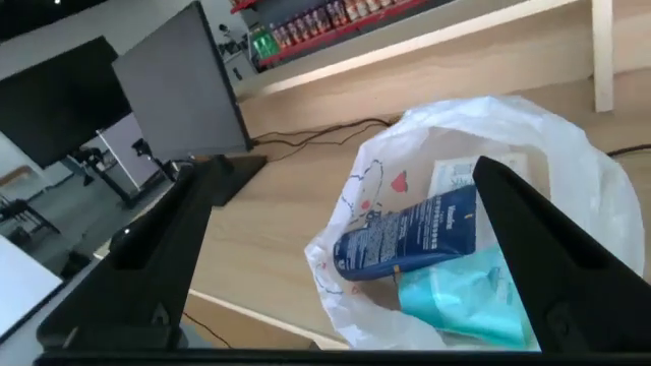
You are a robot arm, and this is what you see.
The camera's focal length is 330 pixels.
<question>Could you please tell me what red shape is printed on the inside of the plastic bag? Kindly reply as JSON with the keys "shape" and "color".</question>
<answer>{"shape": "heart", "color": "red"}</answer>
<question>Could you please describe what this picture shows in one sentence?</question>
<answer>A gripper's two black fingers reach toward an open bag of packaged items on a light wooden surface, with screens and a shelf of bottles in the background.</answer>
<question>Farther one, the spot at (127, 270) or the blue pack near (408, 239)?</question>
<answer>Probably the blue pack near (408, 239).</answer>
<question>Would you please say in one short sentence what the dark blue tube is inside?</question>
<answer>The dark blue tube is inside a white plastic bag.</answer>
